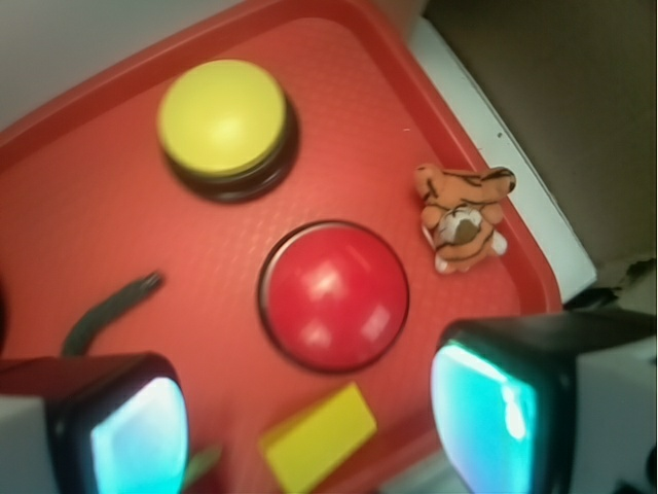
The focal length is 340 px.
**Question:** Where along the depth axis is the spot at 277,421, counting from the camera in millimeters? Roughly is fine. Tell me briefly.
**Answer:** The depth at the spot at 277,421 is 193 mm.

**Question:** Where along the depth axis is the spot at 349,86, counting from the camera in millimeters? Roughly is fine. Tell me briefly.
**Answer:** The depth at the spot at 349,86 is 225 mm.

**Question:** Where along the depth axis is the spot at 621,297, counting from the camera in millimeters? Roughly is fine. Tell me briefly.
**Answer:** The depth at the spot at 621,297 is 199 mm.

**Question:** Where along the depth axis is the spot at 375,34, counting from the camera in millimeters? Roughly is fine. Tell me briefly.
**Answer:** The depth at the spot at 375,34 is 216 mm.

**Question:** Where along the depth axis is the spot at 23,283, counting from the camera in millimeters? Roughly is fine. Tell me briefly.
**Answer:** The depth at the spot at 23,283 is 204 mm.

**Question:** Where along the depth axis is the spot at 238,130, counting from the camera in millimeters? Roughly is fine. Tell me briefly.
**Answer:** The depth at the spot at 238,130 is 183 mm.

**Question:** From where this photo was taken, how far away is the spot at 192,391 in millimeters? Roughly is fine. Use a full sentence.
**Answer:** The z-distance from the camera to the spot at 192,391 is 195 mm.

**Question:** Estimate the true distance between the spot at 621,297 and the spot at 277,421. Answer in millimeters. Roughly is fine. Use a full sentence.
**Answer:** In the real scene, the spot at 621,297 and the spot at 277,421 are separated by 228 mm, point to point.

